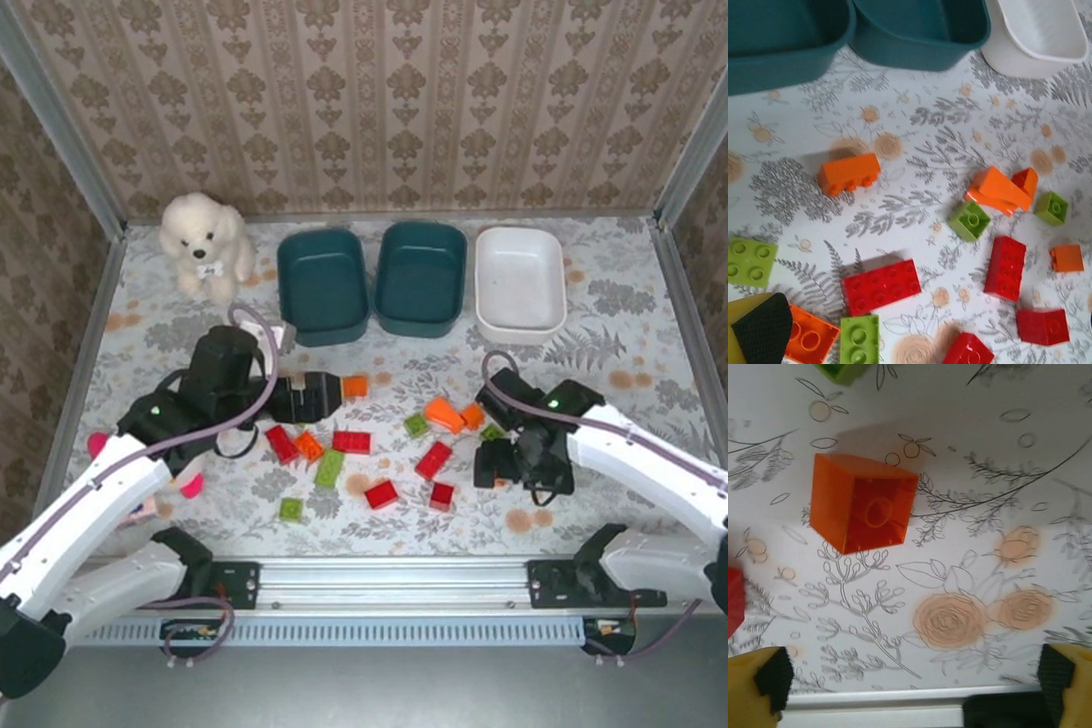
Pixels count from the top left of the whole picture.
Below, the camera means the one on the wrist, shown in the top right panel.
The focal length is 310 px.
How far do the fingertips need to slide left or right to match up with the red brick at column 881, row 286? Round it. 0.05 m left
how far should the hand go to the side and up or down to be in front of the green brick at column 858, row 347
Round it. 0.06 m left / 0.15 m down
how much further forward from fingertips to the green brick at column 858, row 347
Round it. 0.10 m
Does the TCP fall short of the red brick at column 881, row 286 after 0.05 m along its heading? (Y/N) Y
